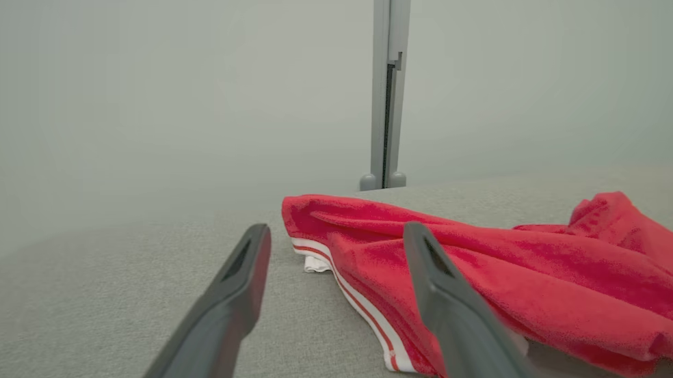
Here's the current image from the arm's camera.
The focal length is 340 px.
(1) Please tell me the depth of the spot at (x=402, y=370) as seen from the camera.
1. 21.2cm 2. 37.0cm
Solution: 1. 21.2cm
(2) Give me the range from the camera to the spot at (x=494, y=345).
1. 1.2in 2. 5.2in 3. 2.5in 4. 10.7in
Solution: 3. 2.5in
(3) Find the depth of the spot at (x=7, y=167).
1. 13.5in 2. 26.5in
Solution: 2. 26.5in
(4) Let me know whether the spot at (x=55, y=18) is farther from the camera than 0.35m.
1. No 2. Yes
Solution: 2. Yes
